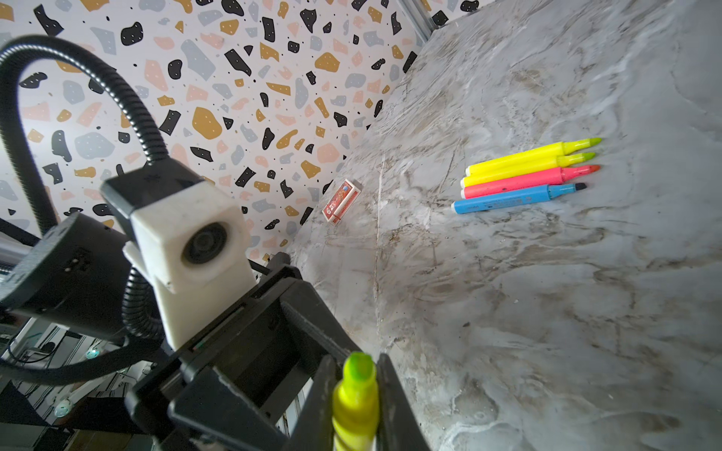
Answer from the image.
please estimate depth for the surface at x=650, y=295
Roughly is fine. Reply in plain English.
The surface at x=650, y=295 sits about 7 inches away.
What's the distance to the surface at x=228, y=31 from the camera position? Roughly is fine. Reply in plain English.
It's about 22 inches away.
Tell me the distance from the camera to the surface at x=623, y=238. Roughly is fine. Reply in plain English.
Looks like 7 inches.
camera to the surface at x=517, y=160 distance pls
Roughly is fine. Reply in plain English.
11 inches or so.
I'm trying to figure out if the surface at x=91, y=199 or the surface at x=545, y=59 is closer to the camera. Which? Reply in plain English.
Should be the surface at x=545, y=59.
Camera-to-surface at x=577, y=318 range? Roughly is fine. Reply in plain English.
Estimated at 7 inches.
